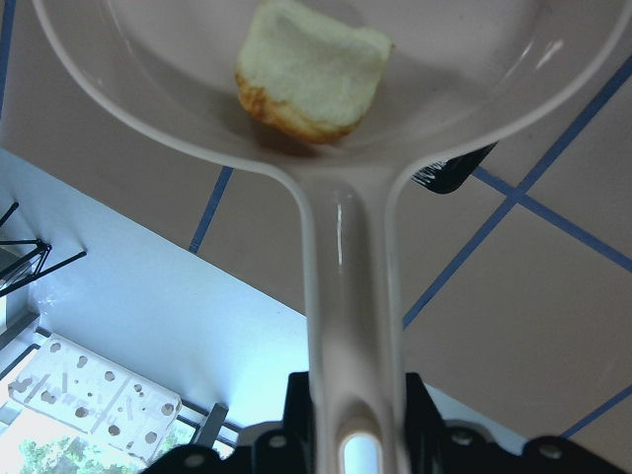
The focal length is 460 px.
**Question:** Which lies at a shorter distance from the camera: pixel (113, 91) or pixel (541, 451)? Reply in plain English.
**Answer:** Closer: pixel (541, 451)

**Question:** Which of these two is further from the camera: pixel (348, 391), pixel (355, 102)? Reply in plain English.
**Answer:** Pixel (355, 102) is the farther one.

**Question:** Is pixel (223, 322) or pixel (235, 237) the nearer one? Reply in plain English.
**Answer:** Pixel (235, 237), I think.

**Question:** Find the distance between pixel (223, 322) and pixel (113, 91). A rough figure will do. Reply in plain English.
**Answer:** The distance is about 1.46 m.

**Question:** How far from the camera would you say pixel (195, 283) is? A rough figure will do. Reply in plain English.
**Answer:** Somewhere near 1.50 m.

